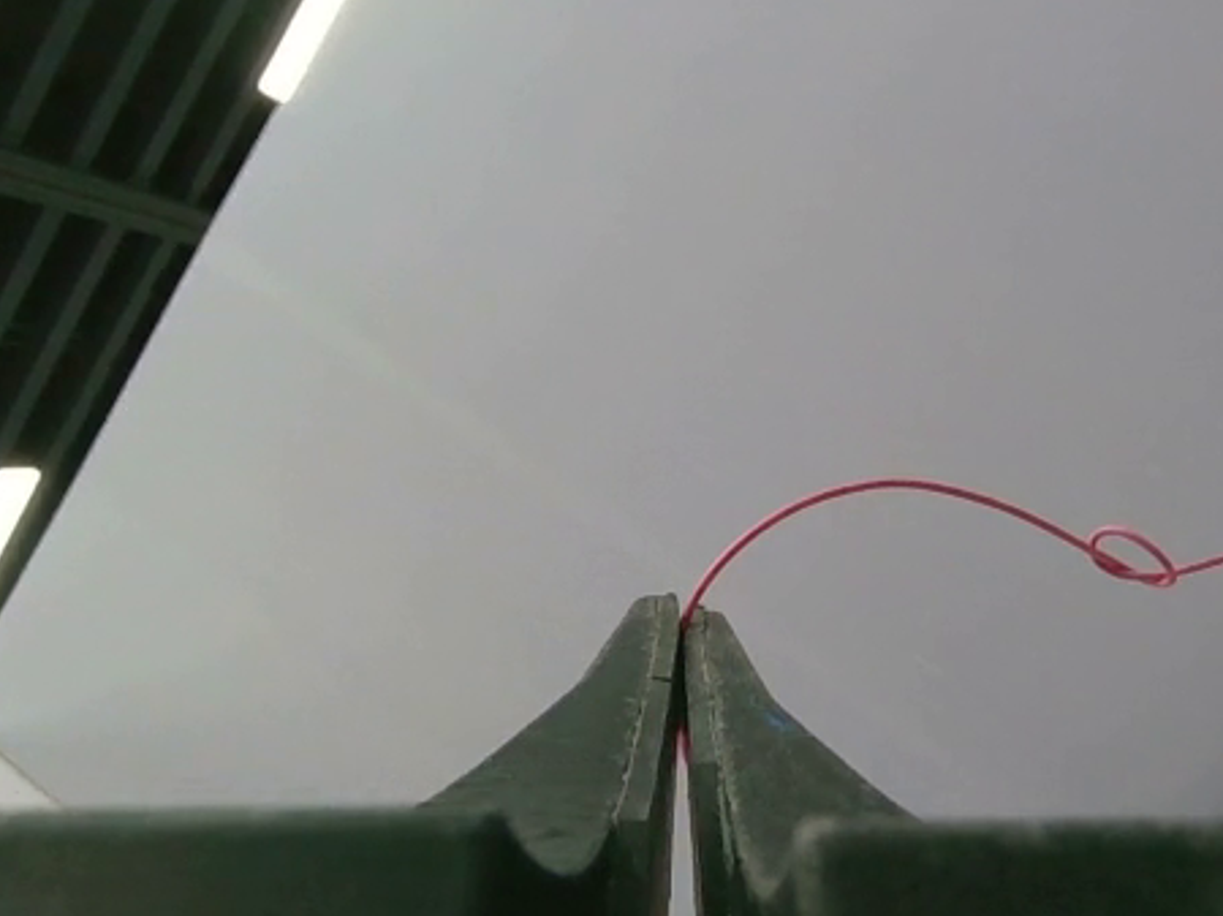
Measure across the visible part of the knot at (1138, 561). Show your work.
Real size ≈ 5.0 cm
Edges: (1088, 536), (1176, 580)
Size in pixels = √((1176 − 1088)² + (580 − 536)²) = 98 px
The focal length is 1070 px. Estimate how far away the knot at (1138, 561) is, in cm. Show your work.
Distance from the camera = focal length × real size / size in pixels = 1070 × 5.0 / 98 = 54.6 cm
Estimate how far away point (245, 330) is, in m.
0.686
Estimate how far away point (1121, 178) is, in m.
0.570
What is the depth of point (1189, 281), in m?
0.565
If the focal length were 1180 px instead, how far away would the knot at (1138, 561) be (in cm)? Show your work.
Distance from the camera = focal length × real size / size in pixels = 1180 × 5.0 / 98 = 60.2 cm
